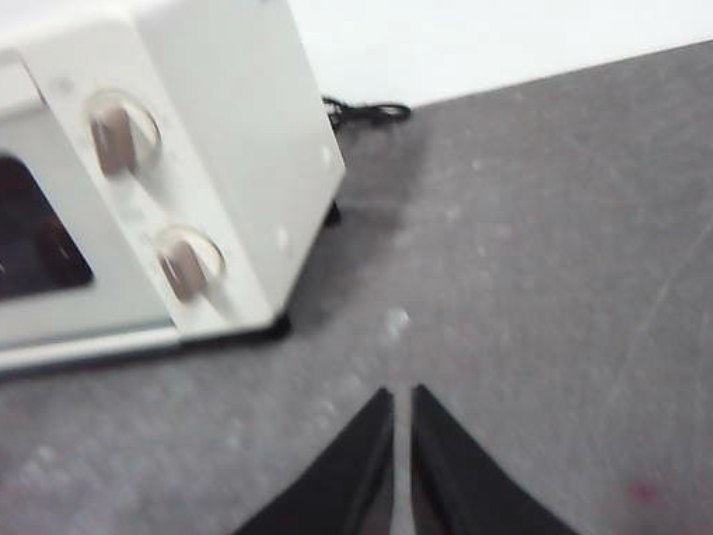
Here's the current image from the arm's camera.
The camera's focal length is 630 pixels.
From the viewpoint of this photo, the spot at column 348, row 453 is 94 mm away.
The distance from the camera to the spot at column 331, row 107 exceeds that to the spot at column 182, row 398 by 333 mm.
The spot at column 307, row 195 is at a depth of 436 mm.
In this image, the depth of the spot at column 154, row 367 is roughly 421 mm.
The Euclidean distance from the spot at column 377, row 147 to the spot at column 331, row 107 measures 104 mm.
Between the spot at column 659, row 432 and the spot at column 377, row 147, the one closer to the camera is the spot at column 659, row 432.
